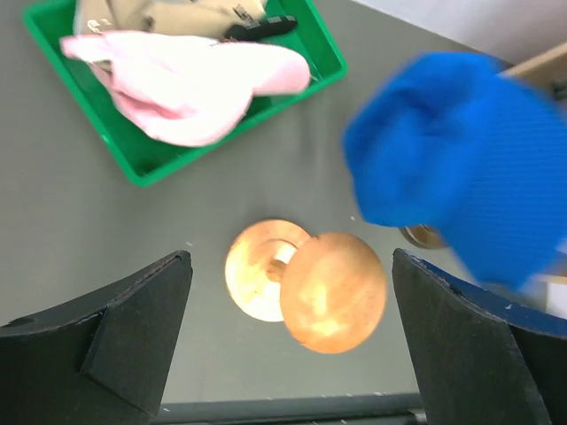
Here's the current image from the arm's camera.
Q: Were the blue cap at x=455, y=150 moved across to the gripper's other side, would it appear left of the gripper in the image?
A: Yes
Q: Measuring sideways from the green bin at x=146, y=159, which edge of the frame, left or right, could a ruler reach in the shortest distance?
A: Left
